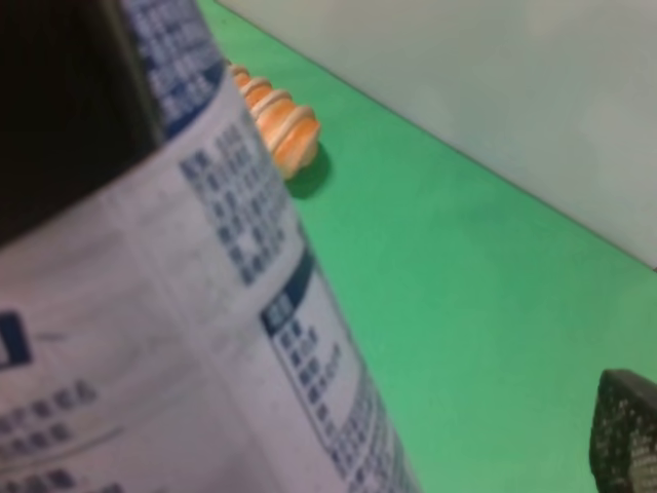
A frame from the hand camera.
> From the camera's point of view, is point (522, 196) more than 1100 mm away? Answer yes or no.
no
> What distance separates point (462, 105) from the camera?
467 mm
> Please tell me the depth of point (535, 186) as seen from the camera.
457 mm
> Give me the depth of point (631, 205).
427 mm
